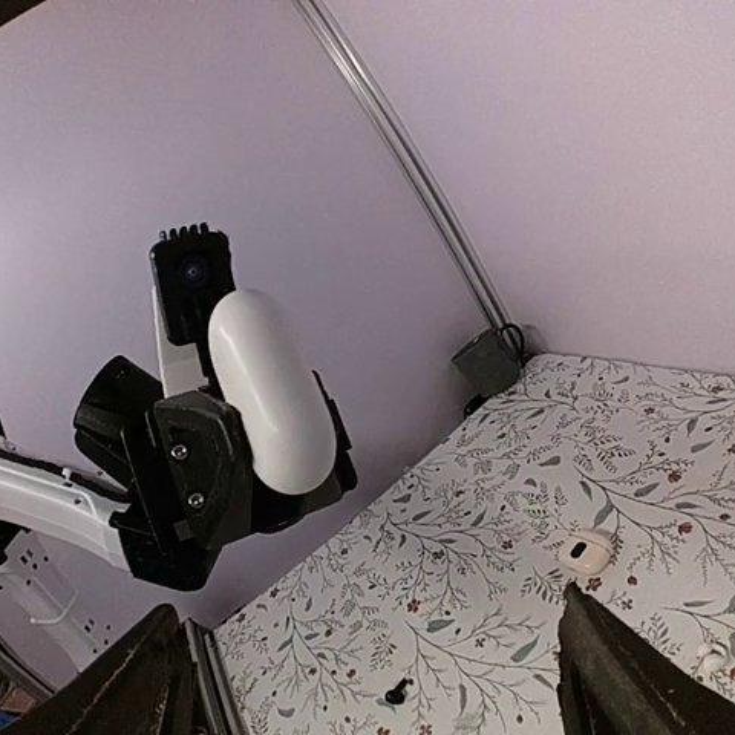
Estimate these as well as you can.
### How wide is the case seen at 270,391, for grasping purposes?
That'd be about 2.6 centimeters.

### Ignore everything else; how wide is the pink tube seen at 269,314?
I can't find the pink tube in this picture.

